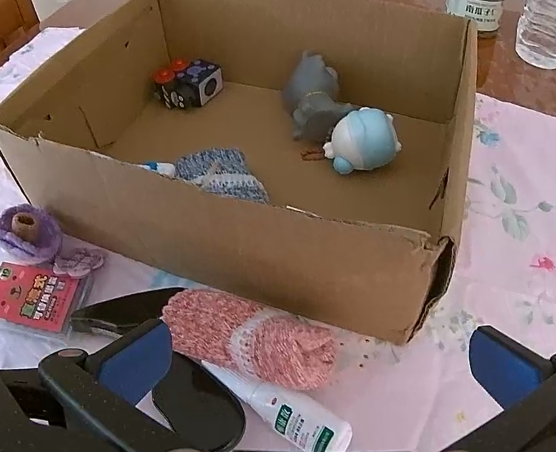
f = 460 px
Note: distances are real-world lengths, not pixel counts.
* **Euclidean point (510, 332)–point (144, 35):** 38.1 cm
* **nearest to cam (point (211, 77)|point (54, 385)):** Point (54, 385)
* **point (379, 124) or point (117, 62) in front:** Point (379, 124)
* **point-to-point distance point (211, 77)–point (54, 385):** 36.4 cm
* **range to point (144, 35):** 38.7 cm
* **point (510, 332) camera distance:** 25.5 cm
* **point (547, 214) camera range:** 31.0 cm
